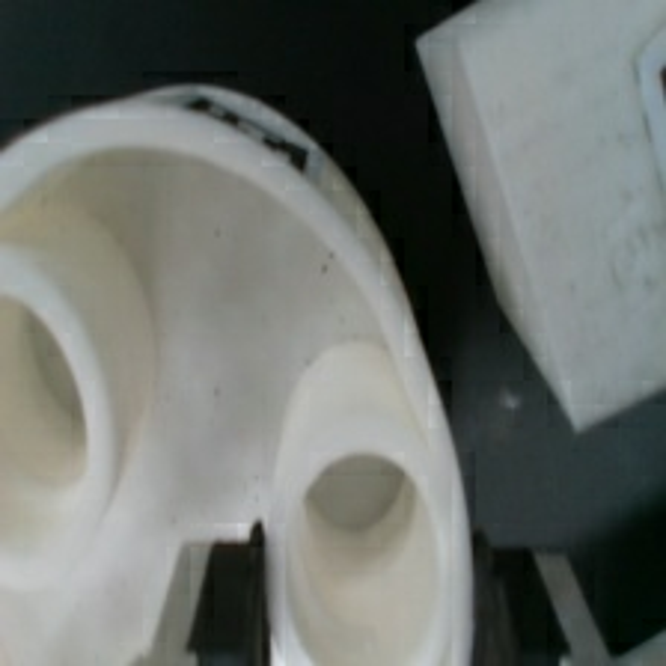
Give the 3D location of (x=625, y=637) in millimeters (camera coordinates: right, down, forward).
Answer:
(71, 43, 116)

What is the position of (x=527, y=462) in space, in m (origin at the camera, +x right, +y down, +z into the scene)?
(0.043, 0.017, 0.108)

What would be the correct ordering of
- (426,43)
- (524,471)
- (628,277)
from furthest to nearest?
(524,471), (426,43), (628,277)

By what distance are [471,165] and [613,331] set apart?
25 mm

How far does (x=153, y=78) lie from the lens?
93 millimetres

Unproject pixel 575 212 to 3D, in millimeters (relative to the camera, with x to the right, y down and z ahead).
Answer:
(31, -8, 61)

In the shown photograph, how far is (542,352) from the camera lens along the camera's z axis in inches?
2.73

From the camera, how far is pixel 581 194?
6.0 cm

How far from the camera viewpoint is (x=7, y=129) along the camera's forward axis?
0.311 ft

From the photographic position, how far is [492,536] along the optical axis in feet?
0.366

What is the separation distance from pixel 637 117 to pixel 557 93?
0.034 ft

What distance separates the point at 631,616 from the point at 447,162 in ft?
0.260

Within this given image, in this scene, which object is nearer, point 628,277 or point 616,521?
point 628,277

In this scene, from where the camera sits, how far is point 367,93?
0.094 meters

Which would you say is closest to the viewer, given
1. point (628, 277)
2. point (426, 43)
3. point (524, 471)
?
point (628, 277)

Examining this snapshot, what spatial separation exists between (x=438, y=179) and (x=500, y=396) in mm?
31

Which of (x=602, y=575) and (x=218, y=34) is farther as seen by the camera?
(x=602, y=575)

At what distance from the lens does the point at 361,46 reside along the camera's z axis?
0.092 metres

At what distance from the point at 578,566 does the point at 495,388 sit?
0.112 ft

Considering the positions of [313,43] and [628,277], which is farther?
[313,43]

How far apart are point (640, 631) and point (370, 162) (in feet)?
0.308

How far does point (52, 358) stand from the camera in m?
0.088

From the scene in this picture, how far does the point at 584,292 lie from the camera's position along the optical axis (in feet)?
0.205
